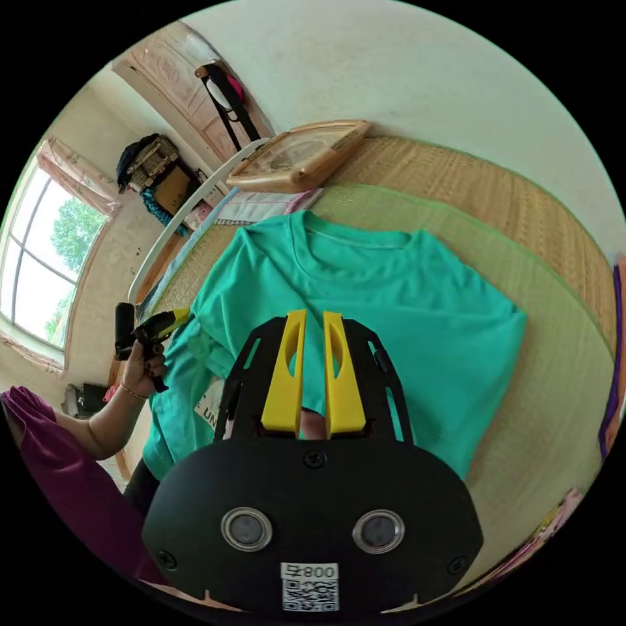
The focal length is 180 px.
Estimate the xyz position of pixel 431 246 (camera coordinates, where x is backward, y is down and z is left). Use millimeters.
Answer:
(-192, -88, -145)

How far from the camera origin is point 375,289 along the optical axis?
220 millimetres

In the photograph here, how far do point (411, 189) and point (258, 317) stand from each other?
13.43 inches

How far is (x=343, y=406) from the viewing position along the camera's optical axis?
0.210 ft

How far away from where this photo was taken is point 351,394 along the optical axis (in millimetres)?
69

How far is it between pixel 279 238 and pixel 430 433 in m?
0.363

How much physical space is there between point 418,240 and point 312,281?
0.155m

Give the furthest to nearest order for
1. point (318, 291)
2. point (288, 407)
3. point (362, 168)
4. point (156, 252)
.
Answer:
point (156, 252) > point (362, 168) > point (318, 291) > point (288, 407)

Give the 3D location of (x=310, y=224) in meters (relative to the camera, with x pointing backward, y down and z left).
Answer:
(-0.293, -0.161, 0.010)

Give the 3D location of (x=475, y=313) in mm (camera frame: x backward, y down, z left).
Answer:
(-161, -4, -182)

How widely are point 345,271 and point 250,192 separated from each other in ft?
1.299

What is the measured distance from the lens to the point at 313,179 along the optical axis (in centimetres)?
30.3

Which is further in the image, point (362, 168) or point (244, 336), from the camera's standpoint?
point (362, 168)

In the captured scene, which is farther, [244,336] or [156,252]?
[156,252]

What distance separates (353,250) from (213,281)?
272mm

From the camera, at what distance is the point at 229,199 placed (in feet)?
1.505

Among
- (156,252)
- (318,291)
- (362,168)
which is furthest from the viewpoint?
(156,252)

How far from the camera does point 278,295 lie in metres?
0.264

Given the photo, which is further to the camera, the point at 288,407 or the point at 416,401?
the point at 416,401

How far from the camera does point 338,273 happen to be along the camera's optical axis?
0.243 meters

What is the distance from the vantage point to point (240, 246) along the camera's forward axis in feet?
1.104

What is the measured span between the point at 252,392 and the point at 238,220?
44.5cm

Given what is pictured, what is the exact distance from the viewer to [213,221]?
457 mm
